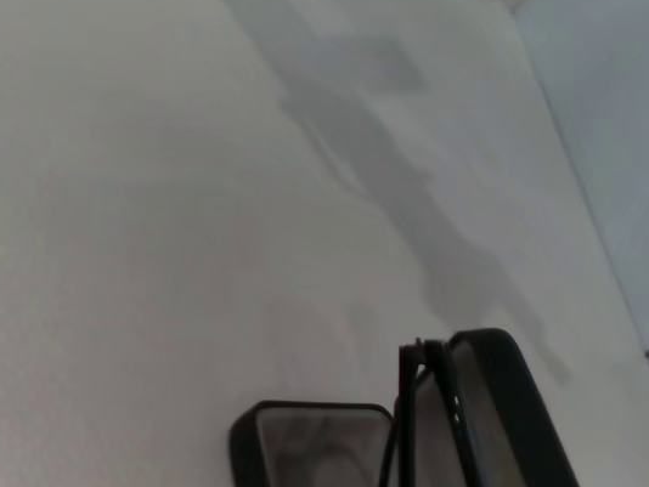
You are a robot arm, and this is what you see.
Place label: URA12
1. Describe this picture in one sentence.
A blurry close view shows a plain pale surface with soft grey shadows across it and some dark-edged parts along the bottom.
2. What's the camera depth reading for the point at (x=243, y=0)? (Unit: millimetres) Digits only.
400
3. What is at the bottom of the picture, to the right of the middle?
It is a black-rimmed part with a grey inside and thin black bars beside it, possibly part of the gripper.
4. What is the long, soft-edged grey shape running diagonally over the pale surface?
a shadow
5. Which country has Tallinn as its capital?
Tallinn is the capital of Estonia.
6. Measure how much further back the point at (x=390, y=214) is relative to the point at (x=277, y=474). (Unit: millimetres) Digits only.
149
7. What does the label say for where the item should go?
The label says URA12.
